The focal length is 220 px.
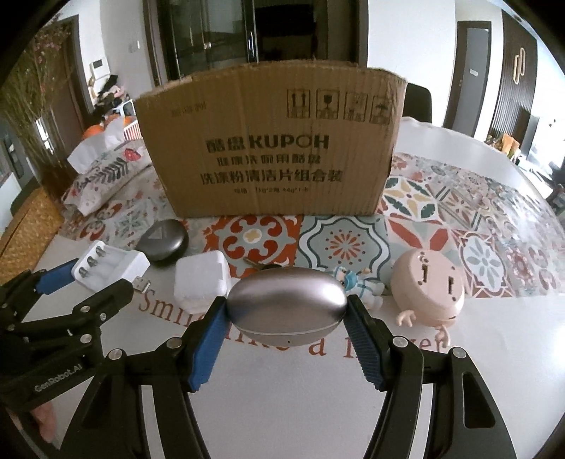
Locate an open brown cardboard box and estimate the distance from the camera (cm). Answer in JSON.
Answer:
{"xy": [268, 152], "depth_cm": 17.1}

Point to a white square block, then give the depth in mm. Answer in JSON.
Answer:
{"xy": [203, 276], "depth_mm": 156}

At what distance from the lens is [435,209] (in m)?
0.24

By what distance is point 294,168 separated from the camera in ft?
0.60

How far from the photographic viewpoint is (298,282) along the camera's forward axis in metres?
0.10

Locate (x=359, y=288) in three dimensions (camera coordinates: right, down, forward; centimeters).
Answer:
(5.5, 3.4, 15.3)

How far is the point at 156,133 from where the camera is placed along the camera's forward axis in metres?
0.15

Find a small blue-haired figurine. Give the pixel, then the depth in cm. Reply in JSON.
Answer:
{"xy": [350, 281], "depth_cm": 15.2}

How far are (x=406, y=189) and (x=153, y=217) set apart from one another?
1.135ft

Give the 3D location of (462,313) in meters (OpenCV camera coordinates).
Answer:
(0.165, 0.066, 0.146)

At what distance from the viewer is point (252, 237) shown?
0.708 feet

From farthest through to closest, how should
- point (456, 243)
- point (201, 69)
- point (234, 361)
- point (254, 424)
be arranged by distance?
point (201, 69)
point (456, 243)
point (234, 361)
point (254, 424)

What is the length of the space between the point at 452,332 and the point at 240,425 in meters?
0.19

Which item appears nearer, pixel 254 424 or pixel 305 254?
pixel 254 424

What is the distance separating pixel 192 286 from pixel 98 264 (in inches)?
3.73

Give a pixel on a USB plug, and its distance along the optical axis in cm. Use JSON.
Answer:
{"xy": [141, 283], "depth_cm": 13.2}

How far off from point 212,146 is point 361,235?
0.17 meters

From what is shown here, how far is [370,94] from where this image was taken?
0.401 feet

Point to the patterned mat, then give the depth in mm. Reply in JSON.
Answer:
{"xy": [459, 212], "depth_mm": 233}

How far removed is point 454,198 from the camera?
9.94 inches

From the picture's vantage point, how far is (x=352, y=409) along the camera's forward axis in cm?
11.2

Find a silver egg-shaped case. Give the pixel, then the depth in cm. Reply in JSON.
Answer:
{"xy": [286, 305], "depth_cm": 9.7}

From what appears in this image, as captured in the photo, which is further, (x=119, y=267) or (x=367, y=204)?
(x=367, y=204)
